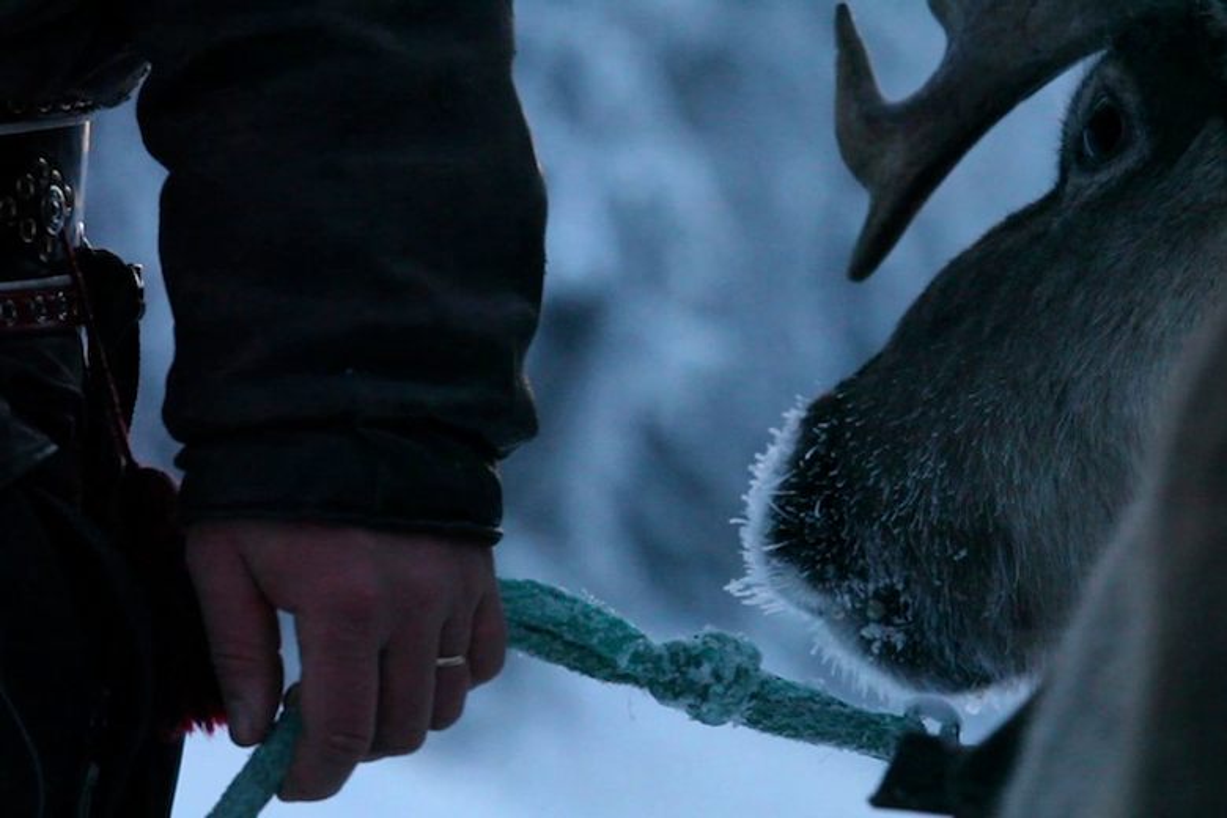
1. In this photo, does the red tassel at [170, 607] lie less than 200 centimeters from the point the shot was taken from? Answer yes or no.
yes
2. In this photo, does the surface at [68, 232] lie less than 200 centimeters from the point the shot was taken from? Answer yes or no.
yes
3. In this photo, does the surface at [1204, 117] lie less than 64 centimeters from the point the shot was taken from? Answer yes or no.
no
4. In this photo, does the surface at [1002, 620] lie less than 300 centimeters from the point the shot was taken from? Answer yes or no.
yes
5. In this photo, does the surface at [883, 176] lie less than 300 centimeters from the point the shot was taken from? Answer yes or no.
yes
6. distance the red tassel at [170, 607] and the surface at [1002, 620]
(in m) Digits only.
0.436
